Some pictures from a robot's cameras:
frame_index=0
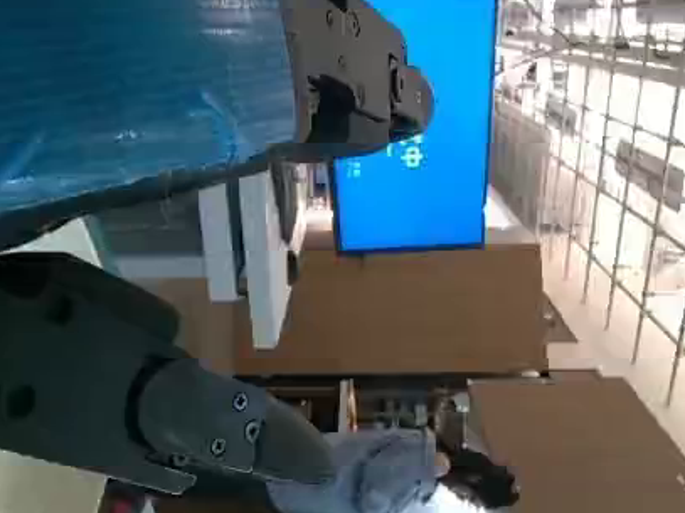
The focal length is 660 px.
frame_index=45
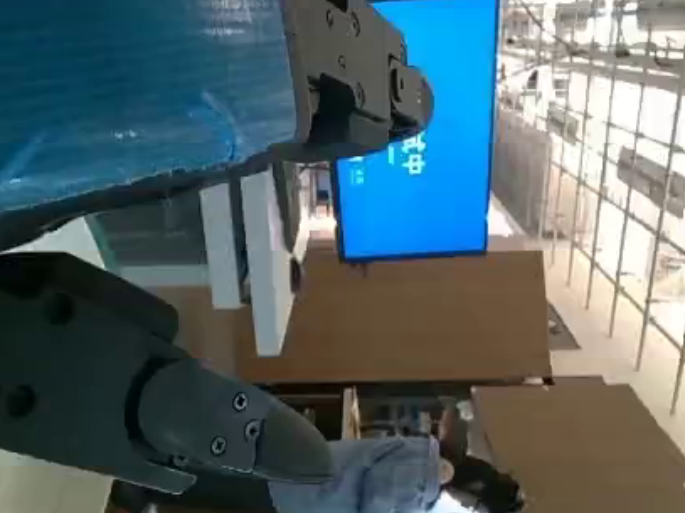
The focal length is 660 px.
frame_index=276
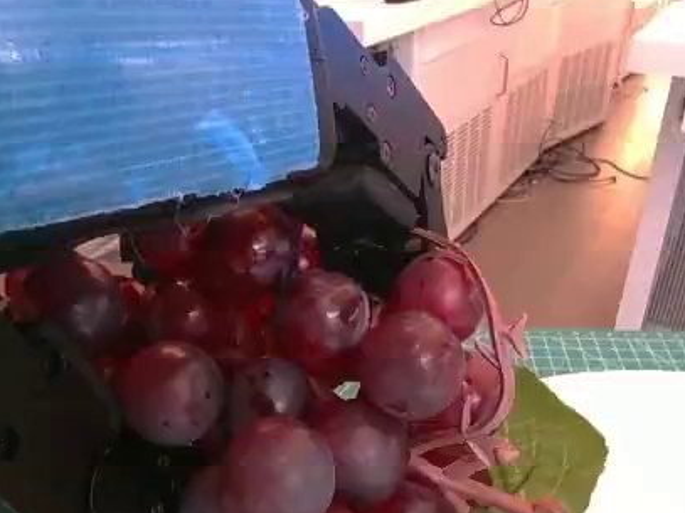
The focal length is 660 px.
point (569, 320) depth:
1.44 m.
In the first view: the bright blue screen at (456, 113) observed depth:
1.34 m.
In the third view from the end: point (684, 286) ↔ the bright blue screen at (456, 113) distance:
3.28 m.
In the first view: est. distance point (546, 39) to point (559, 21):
0.15 m.
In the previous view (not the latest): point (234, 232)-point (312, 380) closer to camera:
Point (234, 232).
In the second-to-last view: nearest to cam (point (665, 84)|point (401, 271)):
Point (401, 271).
